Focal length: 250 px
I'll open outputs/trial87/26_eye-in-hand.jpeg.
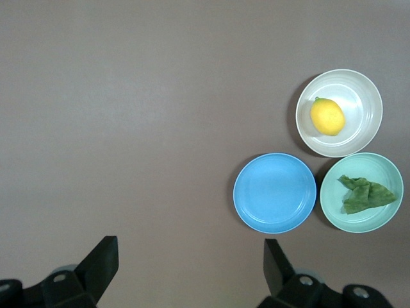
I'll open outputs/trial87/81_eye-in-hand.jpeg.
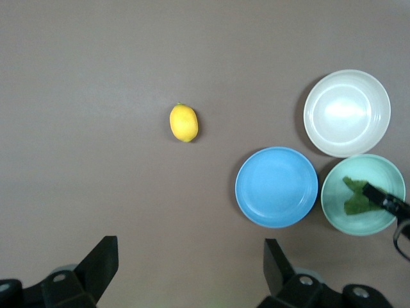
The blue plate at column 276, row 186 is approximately 198 mm in width.
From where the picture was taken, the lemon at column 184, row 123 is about 546 mm away.
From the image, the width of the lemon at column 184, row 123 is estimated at 63 mm.
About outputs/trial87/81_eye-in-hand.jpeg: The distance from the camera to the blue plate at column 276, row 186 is 611 mm.
